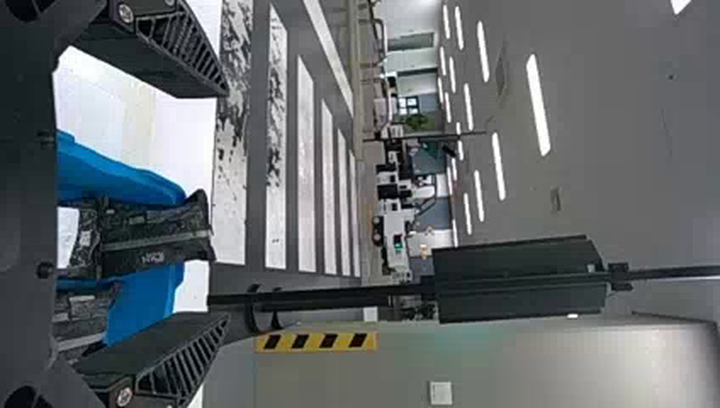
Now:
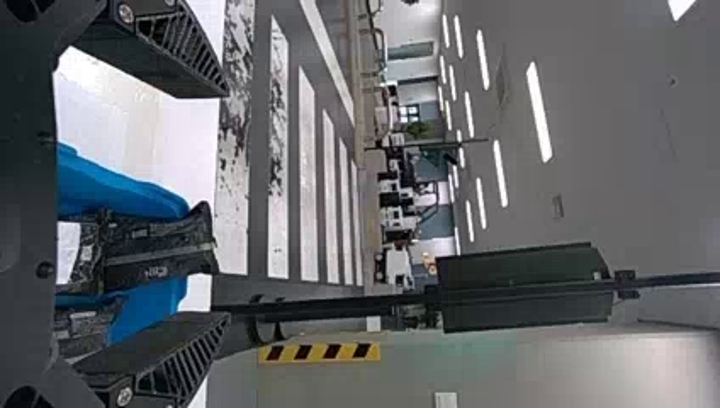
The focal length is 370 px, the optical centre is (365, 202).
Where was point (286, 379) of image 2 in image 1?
[283, 368]
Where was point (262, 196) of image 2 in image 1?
[260, 186]
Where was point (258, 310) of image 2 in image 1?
[256, 299]
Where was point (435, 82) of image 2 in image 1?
[435, 74]
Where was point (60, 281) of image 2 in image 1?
[59, 265]
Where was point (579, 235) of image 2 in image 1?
[576, 228]
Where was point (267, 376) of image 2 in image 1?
[264, 365]
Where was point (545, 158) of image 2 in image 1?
[544, 152]
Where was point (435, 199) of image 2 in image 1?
[433, 191]
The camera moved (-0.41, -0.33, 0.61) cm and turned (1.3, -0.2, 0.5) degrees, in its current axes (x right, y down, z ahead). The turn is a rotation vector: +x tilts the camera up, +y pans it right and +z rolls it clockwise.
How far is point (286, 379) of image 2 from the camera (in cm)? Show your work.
In image 1: (283, 368)
Lens distortion: small
Corrected for the turn = (283, 368) rotated by (-1.3, 0.2, -0.5) degrees = (285, 379)
Disparity in x = 285 - 286 = -1 px, too small to triangulate
Depth: about 230.1 cm
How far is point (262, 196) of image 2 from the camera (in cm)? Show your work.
In image 1: (260, 186)
Lens distortion: small
Corrected for the turn = (260, 186) rotated by (-1.3, 0.2, -0.5) degrees = (261, 195)
Disparity in x = 261 - 262 = -1 px, too small to triangulate
Depth: about 268.2 cm
